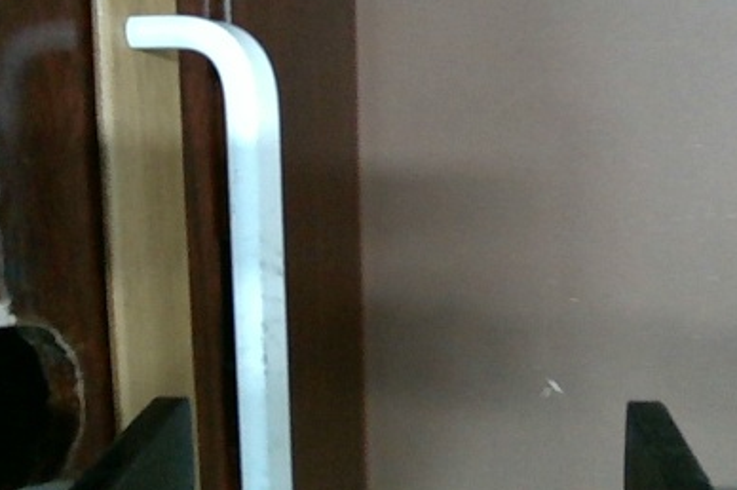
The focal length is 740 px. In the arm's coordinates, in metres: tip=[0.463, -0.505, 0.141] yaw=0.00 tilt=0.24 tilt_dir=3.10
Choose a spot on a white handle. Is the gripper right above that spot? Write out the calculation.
White handle: pixel (259, 323)
Spot straight below the gripper: (517, 276)
Offset right in the image ~ -0.030 m
Offset up in the image ~ 0.028 m (as if seen from straight overhead; perspective puts the point's pixel below the landing spot)
Image right, in the arm's axes = (cos(yaw), sin(yaw)) = (cos(0.00), sin(0.00)) = (1.000, 0.000)
Image up, in the arm's axes = (-sin(yaw), cos(yaw)) = (0.000, 1.000)
Move = offset right * image right + offset up * image up = -0.030 * (1.000, 0.000) + 0.028 * (0.000, 1.000) = (-0.030, 0.028) m
Target = tip + move = (0.463, -0.505) + (-0.030, 0.028) = (0.433, -0.477) m
Distance to move = sqrt((-0.030)**2 + 0.028**2) = 0.041 m
Lined up (within 0.02 m)? 0.041 >= 0.02, so no
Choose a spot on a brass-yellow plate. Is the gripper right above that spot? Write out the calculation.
Brass-yellow plate: pixel (135, 228)
Spot straight below the gripper: (517, 276)
Offset right in the image ~ -0.058 m
Offset up in the image ~ 0.049 m
Image right, in the arm's axes = (cos(yaw), sin(yaw)) = (cos(0.00), sin(0.00)) = (1.000, 0.000)
Image up, in the arm's axes = (-sin(yaw), cos(yaw)) = (0.000, 1.000)
Move = offset right * image right + offset up * image up = -0.058 * (1.000, 0.000) + 0.049 * (0.000, 1.000) = (-0.058, 0.049) m
Target = tip + move = (0.463, -0.505) + (-0.058, 0.049) = (0.405, -0.456) m
Distance to move = sqrt((-0.058)**2 + 0.049**2) = 0.076 m
Lined up (within 0.02 m)? 0.076 >= 0.02, so no
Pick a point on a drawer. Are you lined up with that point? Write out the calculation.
Drawer: pixel (50, 171)
Spot straight below the gripper: (517, 276)
Offset right in the image ~ -0.061 m
Offset up in the image ~ 0.063 m
Image right, in the arm's axes = (cos(yaw), sin(yaw)) = (cos(0.00), sin(0.00)) = (1.000, 0.000)
Image up, in the arm's axes = (-sin(yaw), cos(yaw)) = (0.000, 1.000)
Move = offset right * image right + offset up * image up = -0.061 * (1.000, 0.000) + 0.063 * (0.000, 1.000) = (-0.061, 0.063) m
Target = tip + move = (0.463, -0.505) + (-0.061, 0.063) = (0.402, -0.442) m
Distance to move = sqrt((-0.061)**2 + 0.063**2) = 0.088 m
Lined up (within 0.02 m)? 0.088 >= 0.02, so no
